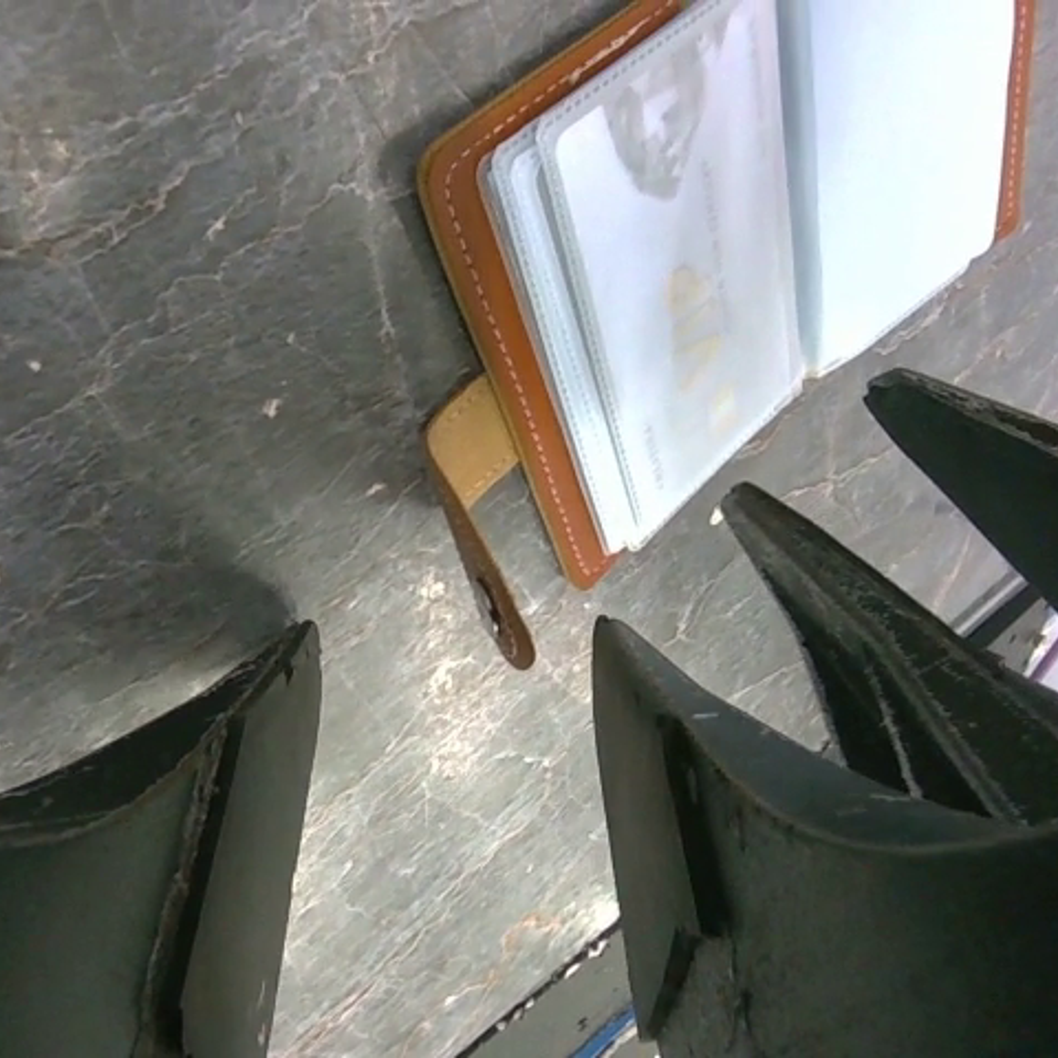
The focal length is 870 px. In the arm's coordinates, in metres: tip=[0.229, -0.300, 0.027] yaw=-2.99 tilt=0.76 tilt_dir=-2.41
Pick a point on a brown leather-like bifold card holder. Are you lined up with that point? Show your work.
Brown leather-like bifold card holder: at (616, 122)
Going straight down, the gripper lands at: (453, 645)
Gap right in the picture ≈ 0.038 m
Gap up in the picture ≈ 0.081 m
Picture right, in the arm's axes = (cos(yaw), sin(yaw)) = (cos(-2.99), sin(-2.99)) = (-0.989, -0.151)
Picture up, in the arm's axes = (-sin(yaw), cos(yaw)) = (0.151, -0.989)
Move = gap right × picture right + gap up × picture up = 0.038 × (-0.989, -0.151) + 0.081 × (0.151, -0.989) = (-0.025, -0.086) m
Target = tip + move = (0.229, -0.300) + (-0.025, -0.086) = (0.204, -0.386) m
Length of the move = √((-0.025)² + (-0.086)²) = 0.090 m
Lined up (within 0.02 m)? 0.090 ≥ 0.02, so no
